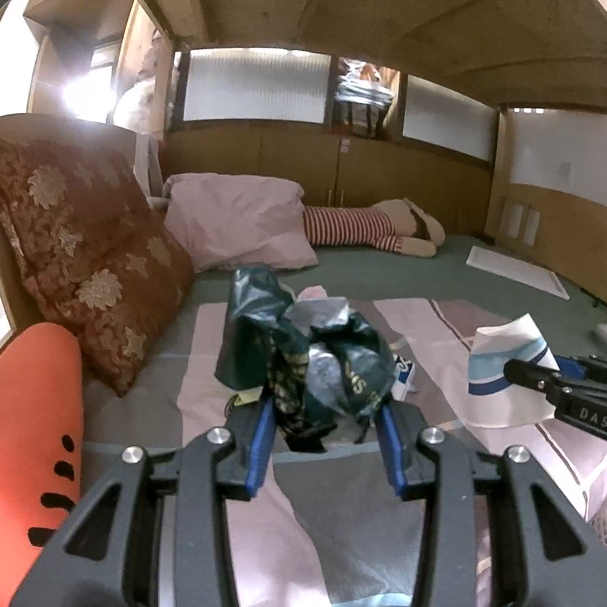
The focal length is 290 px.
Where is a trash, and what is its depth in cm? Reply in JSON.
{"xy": [324, 365], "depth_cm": 9.6}
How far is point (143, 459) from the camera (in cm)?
6.1
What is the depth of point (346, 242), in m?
1.12
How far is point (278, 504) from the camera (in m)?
0.26
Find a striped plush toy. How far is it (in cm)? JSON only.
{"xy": [396, 225], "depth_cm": 115.7}
